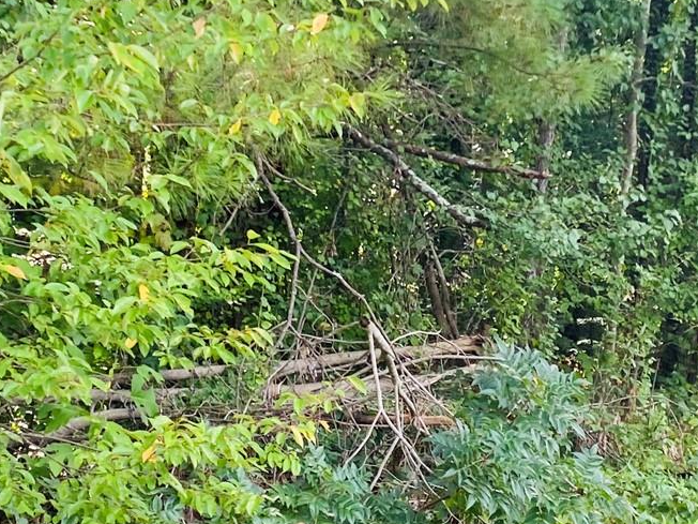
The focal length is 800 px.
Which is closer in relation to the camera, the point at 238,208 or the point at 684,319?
the point at 238,208

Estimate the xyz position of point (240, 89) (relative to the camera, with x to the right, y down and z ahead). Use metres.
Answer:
(-0.37, -0.58, 2.69)

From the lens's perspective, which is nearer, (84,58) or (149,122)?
(84,58)

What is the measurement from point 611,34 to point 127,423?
3.94 metres

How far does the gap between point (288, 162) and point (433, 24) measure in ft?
3.49

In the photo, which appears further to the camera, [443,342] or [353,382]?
[443,342]

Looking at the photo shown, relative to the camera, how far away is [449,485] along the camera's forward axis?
10.6ft

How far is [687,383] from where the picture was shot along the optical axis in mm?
5692

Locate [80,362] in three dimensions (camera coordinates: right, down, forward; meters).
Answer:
(-0.73, 0.27, 2.16)

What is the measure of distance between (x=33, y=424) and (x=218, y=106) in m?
1.25

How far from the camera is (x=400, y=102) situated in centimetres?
440

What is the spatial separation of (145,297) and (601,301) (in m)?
3.83

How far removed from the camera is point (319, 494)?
3140 mm

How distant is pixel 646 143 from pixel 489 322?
1674 mm

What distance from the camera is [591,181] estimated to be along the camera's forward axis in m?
5.20

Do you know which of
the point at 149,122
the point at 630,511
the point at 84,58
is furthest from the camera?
the point at 630,511

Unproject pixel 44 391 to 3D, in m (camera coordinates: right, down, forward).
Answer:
(-0.81, 0.34, 2.11)

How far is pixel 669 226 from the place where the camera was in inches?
195

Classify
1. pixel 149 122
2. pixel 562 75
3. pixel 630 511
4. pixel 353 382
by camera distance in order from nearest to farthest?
pixel 149 122, pixel 353 382, pixel 630 511, pixel 562 75

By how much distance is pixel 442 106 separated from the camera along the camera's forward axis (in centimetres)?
463

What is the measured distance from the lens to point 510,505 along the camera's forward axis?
310 cm

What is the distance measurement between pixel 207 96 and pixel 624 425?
3.22 meters

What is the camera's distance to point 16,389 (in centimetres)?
210
